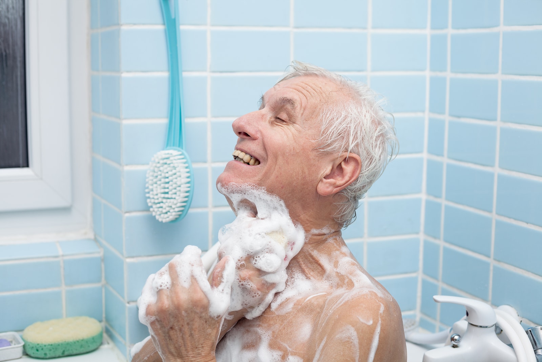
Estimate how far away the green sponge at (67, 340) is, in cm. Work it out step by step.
Edges: (24, 342), (102, 332)
Real size ≈ 21.3 cm
Size in pixels = sqrt((102 - 24)^2 + (342 - 332)^2) = 79 px
Focal length ≈ 580 px
Depth = focal length * real size / size in pixels = 580 * 21.3 / 79 = 156.4 cm
